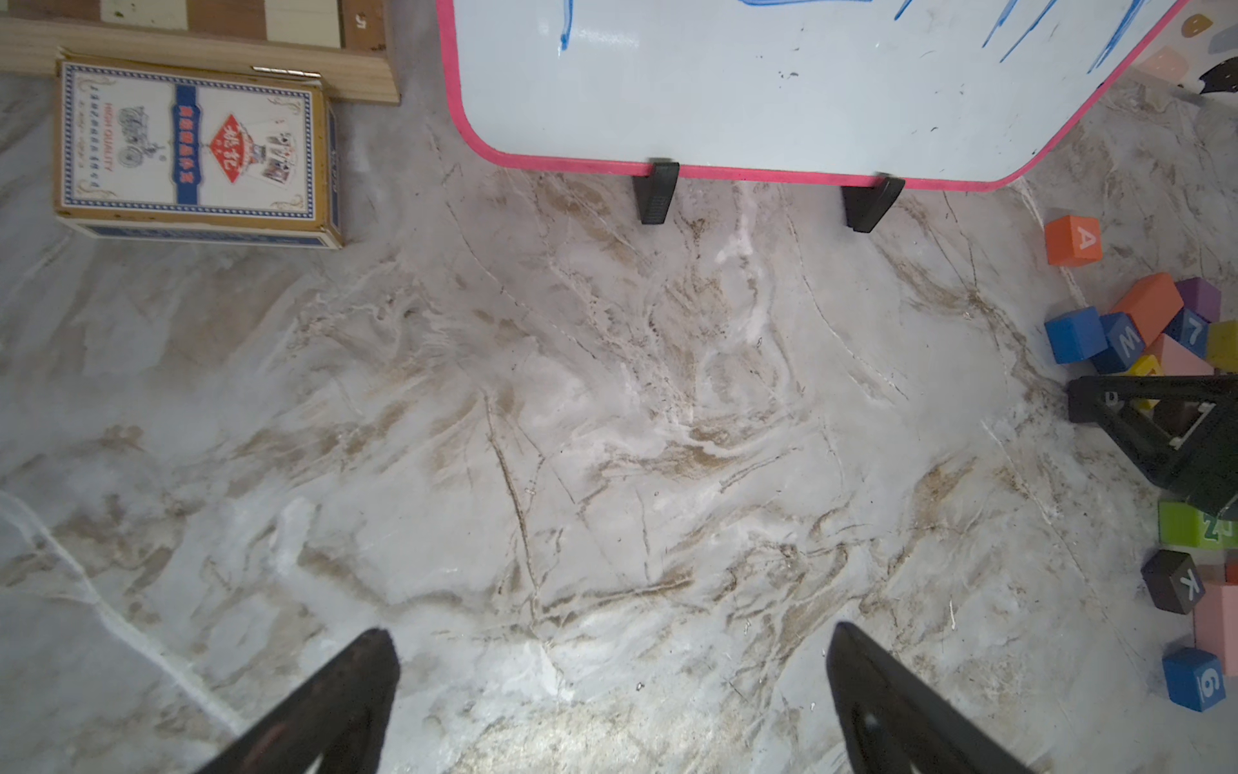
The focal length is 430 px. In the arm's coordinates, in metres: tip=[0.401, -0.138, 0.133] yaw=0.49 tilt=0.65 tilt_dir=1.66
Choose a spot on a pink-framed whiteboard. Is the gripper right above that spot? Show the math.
Pink-framed whiteboard: pixel (595, 87)
Spot straight below the gripper: (543, 546)
Gap right in the picture ≈ 0.012 m
Gap up in the picture ≈ 0.182 m
Picture right, in the arm's axes = (cos(yaw), sin(yaw)) = (cos(0.49), sin(0.49)) = (0.882, 0.471)
Picture up, in the arm's axes = (-sin(yaw), cos(yaw)) = (-0.471, 0.882)
Move = gap right × picture right + gap up × picture up = 0.012 × (0.882, 0.471) + 0.182 × (-0.471, 0.882) = (-0.075, 0.166) m
Goal = tip + move = (0.401, -0.138) + (-0.075, 0.166) = (0.326, 0.028) m
Length of the move = √((-0.075)² + 0.166²) = 0.182 m
Lined up (within 0.02 m)? 0.182 ≥ 0.02, so no
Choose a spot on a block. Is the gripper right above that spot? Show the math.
Block: pixel (1072, 235)
Spot straight below the gripper: (543, 546)
Gap right in the picture ≈ 0.355 m
Gap up in the picture ≈ 0.179 m
Picture right, in the arm's axes = (cos(yaw), sin(yaw)) = (cos(0.49), sin(0.49)) = (0.882, 0.471)
Picture up, in the arm's axes = (-sin(yaw), cos(yaw)) = (-0.471, 0.882)
Move = gap right × picture right + gap up × picture up = 0.355 × (0.882, 0.471) + 0.179 × (-0.471, 0.882) = (0.229, 0.325) m
Goal = tip + move = (0.401, -0.138) + (0.229, 0.325) = (0.630, 0.187) m
Length of the move = √(0.229² + 0.325²) = 0.398 m
Lined up (within 0.02 m)? 0.398 ≥ 0.02, so no
